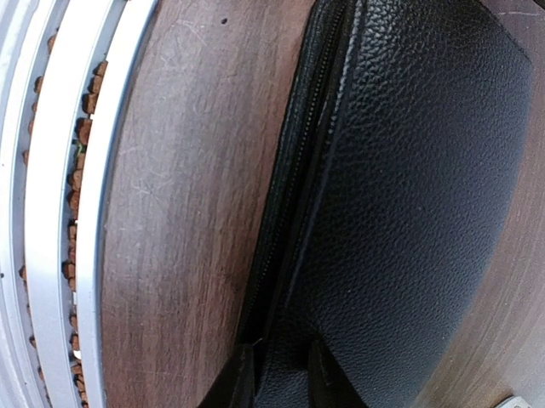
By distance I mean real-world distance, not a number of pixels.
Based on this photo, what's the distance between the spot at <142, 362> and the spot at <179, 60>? 13.7cm
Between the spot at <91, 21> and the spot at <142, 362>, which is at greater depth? the spot at <142, 362>
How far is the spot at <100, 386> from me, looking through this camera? 11.7cm
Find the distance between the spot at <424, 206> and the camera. 8.9cm
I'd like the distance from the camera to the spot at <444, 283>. 10.5cm
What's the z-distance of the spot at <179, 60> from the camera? 9.2cm
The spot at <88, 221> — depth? 10.0cm
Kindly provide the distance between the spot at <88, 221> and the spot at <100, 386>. 9.9cm
